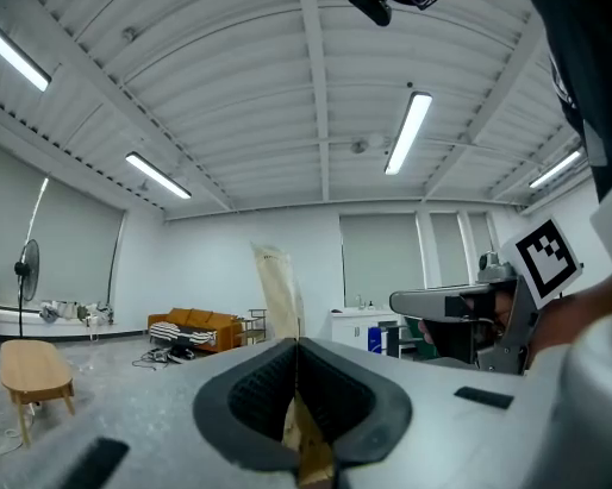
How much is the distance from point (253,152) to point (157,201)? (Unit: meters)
2.9
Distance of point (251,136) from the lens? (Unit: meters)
2.0
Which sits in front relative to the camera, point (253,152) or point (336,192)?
point (253,152)
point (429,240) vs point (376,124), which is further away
point (429,240)
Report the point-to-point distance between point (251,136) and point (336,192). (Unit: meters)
1.9
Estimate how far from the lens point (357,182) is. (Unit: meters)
3.1
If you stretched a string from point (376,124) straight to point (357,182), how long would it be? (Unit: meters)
1.3
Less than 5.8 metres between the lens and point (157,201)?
Yes.
